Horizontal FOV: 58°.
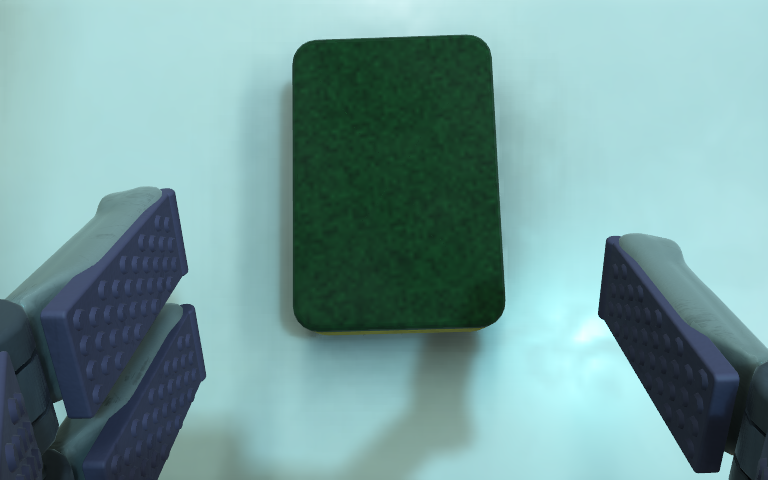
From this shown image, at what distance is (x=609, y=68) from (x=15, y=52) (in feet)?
0.731

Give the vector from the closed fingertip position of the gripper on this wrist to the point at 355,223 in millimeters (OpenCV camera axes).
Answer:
(-11, -19, 81)

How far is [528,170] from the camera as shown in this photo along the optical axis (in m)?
0.248

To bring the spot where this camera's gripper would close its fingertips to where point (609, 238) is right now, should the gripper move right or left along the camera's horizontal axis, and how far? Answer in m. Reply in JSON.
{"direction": "right", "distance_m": 0.043}

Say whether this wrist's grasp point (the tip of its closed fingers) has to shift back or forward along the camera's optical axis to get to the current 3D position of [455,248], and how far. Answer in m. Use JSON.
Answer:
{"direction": "forward", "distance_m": 0.079}

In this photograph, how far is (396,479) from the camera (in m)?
0.230

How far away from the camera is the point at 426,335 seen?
0.238 meters

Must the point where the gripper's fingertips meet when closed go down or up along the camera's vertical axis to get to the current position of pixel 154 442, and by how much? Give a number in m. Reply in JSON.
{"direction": "down", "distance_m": 0.022}

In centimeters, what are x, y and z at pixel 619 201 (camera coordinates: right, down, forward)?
(8.4, -1.4, 24.5)

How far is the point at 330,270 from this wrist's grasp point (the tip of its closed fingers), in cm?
8.1

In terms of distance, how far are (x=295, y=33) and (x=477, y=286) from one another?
0.399 feet

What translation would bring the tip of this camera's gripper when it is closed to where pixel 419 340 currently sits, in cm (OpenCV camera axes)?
(1.0, 2.1, 10.6)

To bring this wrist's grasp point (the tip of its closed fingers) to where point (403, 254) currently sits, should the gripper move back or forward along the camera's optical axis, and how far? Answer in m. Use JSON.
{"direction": "forward", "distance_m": 0.079}

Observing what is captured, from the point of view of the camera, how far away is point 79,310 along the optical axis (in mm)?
95

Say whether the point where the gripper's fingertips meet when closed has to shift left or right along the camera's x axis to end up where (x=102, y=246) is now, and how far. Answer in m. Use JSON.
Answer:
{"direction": "left", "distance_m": 0.047}

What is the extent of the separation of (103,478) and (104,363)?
1.8cm

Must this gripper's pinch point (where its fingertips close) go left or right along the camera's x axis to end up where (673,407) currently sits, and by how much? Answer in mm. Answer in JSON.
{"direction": "right", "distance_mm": 44}

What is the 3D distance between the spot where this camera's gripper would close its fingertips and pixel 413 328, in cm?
7.8

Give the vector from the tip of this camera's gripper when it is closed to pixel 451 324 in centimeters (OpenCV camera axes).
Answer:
(1.8, 1.2, 7.5)

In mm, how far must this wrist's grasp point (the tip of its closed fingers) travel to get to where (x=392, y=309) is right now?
77
